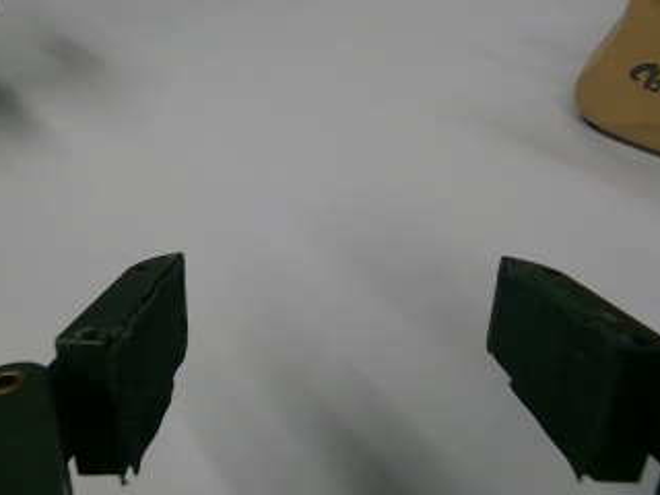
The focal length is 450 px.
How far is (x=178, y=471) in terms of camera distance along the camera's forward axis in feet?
0.435

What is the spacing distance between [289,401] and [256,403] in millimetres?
11

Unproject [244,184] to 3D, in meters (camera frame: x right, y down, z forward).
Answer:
(-0.041, -0.030, 0.211)

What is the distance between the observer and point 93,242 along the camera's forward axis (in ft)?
0.652

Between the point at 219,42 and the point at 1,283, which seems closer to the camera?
the point at 1,283

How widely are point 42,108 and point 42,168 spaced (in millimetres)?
73

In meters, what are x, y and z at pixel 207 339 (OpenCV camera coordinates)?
(-0.045, 0.034, 0.161)

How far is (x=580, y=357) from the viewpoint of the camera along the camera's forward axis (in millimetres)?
74

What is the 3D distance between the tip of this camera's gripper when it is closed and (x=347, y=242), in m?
0.071

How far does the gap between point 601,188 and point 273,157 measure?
0.465 ft

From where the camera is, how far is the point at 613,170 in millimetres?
192

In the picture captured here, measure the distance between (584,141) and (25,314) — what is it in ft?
0.826

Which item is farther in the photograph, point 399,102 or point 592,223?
point 399,102

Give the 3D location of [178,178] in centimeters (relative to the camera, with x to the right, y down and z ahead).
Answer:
(-7.7, -3.5, 22.0)

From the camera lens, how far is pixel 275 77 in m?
0.271

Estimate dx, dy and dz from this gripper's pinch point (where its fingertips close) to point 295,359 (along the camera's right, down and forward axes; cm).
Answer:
(-1.1, 3.0, 3.9)

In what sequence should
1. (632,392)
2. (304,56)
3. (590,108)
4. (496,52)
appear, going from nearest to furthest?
1. (632,392)
2. (590,108)
3. (496,52)
4. (304,56)

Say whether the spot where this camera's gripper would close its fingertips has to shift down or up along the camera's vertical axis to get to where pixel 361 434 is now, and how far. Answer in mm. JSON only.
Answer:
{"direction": "down", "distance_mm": 47}

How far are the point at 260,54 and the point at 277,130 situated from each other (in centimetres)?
8.8

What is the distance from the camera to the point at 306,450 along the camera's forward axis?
133 millimetres

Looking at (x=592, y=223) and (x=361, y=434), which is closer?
(x=361, y=434)

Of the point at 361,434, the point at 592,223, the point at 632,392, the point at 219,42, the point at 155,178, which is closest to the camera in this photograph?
the point at 632,392

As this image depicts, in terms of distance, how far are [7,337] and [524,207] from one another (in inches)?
8.45

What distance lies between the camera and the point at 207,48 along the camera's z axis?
1.007 feet

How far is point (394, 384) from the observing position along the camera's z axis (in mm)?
143

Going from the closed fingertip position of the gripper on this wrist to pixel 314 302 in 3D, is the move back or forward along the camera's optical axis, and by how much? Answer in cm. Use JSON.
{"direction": "forward", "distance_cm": 5.3}

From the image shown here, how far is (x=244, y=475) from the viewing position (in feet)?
0.428
